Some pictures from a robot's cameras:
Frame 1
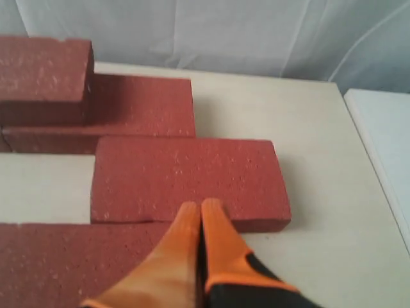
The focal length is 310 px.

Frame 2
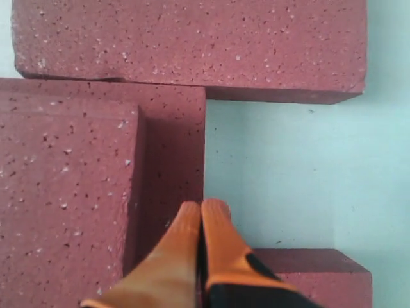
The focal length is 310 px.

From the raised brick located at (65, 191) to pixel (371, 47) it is 262 millimeters.
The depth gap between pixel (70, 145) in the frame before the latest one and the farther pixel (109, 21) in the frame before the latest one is 112 millimeters.
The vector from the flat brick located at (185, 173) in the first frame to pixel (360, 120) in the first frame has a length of 346 millimeters.
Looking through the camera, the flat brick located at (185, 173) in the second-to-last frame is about 386 millimeters away.
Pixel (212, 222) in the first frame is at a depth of 98 millimeters.
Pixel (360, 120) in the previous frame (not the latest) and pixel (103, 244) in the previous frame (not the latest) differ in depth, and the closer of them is pixel (103, 244) in the previous frame (not the latest).
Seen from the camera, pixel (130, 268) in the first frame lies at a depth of 314 millimeters.
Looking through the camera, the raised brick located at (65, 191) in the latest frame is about 146 millimeters away.
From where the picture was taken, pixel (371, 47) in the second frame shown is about 271 millimeters away.
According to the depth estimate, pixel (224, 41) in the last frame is 209 millimeters from the camera.
